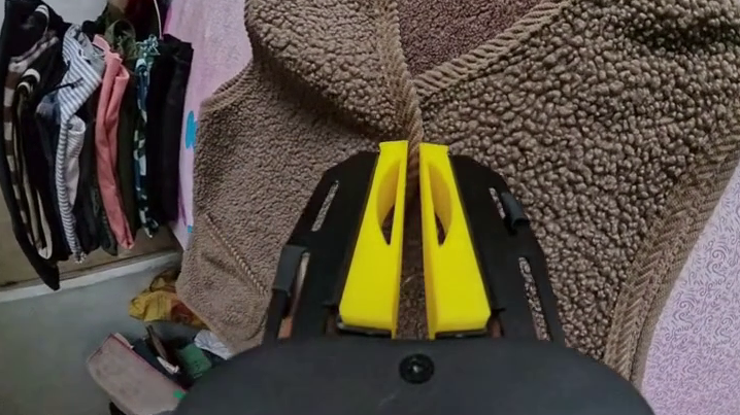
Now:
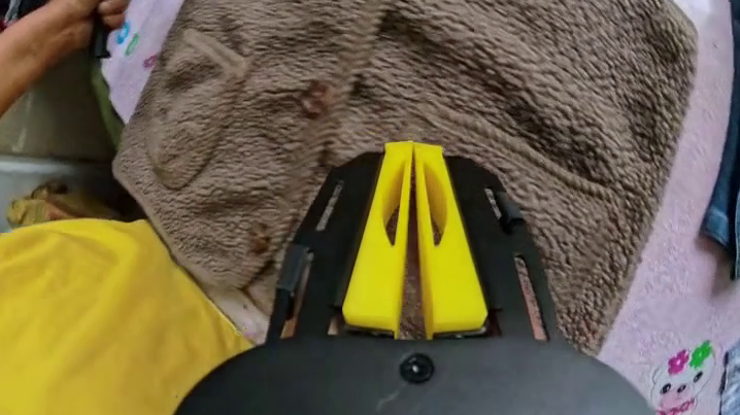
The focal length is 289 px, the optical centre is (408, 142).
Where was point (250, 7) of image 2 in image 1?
hidden
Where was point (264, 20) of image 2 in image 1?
hidden
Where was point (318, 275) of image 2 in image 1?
on the gripper
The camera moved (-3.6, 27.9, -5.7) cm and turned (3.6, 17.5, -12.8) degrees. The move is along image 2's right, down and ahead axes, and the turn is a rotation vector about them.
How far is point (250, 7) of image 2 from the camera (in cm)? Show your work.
Same point in image 1: hidden, so can't triangulate
Depth ≈ 23.2 cm
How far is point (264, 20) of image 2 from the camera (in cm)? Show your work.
Same point in image 1: hidden, so can't triangulate
Depth ≈ 22.1 cm
